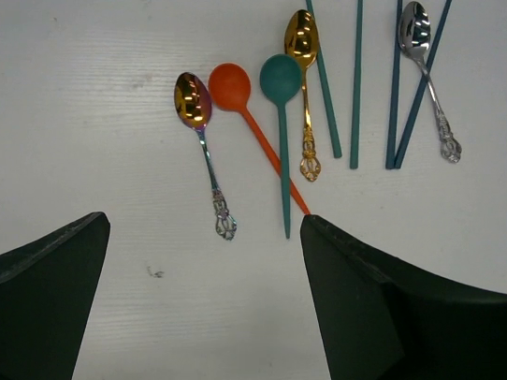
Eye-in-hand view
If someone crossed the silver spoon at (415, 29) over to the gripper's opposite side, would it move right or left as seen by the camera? left
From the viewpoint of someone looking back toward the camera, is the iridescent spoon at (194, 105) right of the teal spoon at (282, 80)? yes
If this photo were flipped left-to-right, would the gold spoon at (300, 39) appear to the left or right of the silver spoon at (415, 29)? right
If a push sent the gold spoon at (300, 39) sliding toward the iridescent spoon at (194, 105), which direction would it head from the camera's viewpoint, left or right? left
